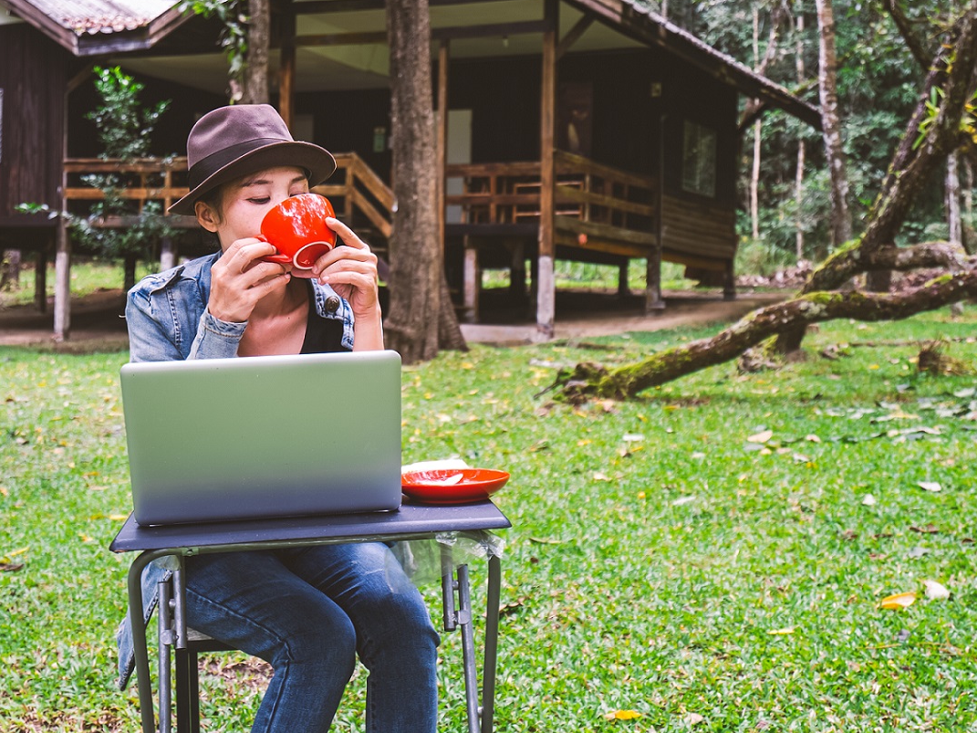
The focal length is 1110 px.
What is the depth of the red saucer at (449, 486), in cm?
216.2
